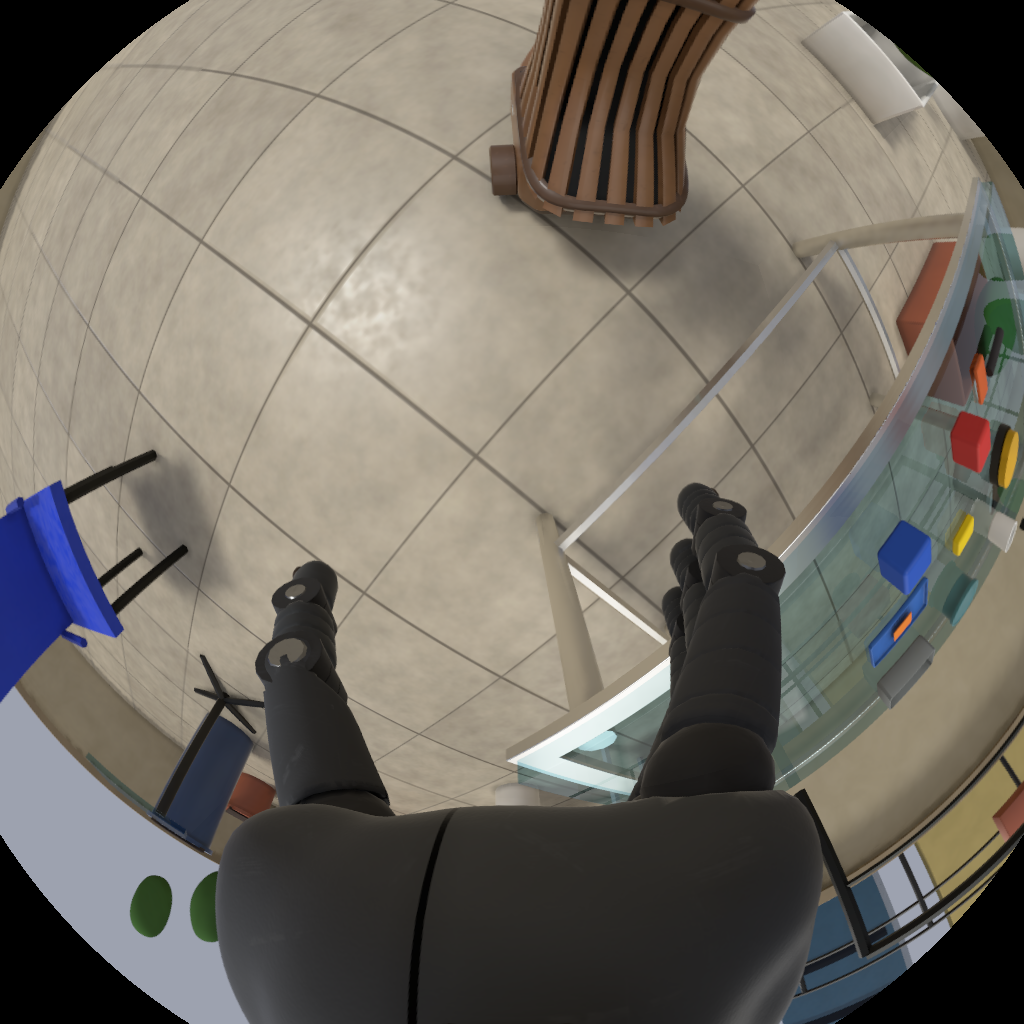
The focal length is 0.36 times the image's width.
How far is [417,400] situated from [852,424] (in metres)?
1.523

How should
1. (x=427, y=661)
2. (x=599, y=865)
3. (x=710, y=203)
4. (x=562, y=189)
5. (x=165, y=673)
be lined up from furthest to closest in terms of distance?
(x=165, y=673)
(x=427, y=661)
(x=710, y=203)
(x=562, y=189)
(x=599, y=865)

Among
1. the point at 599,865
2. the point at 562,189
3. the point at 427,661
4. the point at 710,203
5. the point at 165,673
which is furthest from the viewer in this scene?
the point at 165,673

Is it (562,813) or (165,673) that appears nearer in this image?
(562,813)

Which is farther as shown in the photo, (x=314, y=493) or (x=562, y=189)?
(x=314, y=493)

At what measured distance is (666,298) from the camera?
0.791 meters

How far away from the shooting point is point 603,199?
0.490 m

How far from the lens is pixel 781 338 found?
0.816 metres

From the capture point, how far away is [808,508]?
0.911ft

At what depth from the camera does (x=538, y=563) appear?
1093 mm

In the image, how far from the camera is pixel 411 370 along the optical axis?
0.861m

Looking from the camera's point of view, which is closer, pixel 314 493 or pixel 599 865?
pixel 599 865

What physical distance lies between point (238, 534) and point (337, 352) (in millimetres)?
737

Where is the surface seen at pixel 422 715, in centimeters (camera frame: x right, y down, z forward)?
(-39.3, 89.3, 139.7)

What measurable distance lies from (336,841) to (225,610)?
1696mm

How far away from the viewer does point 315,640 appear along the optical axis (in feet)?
0.279

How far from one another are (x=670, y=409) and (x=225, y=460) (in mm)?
1377

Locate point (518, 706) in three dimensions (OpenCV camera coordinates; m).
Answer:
(0.027, 0.810, 1.373)

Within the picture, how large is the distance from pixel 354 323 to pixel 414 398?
26.8cm

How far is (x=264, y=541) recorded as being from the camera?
3.427 feet

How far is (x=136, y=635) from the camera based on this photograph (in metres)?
1.289

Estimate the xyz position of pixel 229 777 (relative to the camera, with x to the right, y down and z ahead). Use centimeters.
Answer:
(-169.0, 158.8, 129.1)

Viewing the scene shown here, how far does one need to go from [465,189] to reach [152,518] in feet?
5.433
